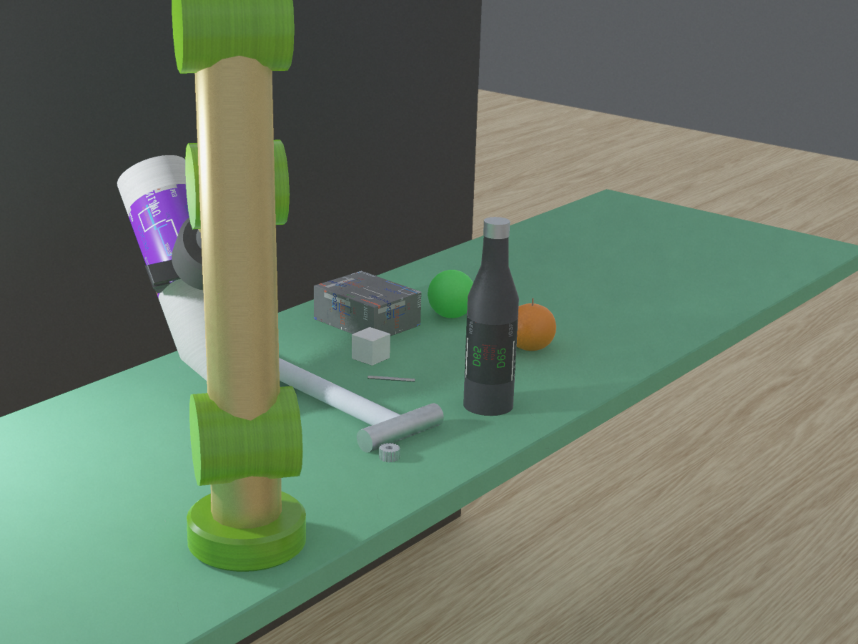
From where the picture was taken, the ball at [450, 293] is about one hundred ninety-nine centimetres away.
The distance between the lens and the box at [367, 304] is one hundred ninety-three centimetres.
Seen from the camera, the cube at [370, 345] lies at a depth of one hundred eighty-six centimetres.
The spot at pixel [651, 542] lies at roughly three hundred five centimetres from the camera.
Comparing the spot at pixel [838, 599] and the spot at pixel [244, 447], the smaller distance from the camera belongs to the spot at pixel [244, 447].
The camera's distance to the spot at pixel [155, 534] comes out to one hundred forty-five centimetres.
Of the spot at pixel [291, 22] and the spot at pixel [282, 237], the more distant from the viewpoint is the spot at pixel [282, 237].
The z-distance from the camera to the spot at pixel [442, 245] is two hundred eighty-four centimetres.
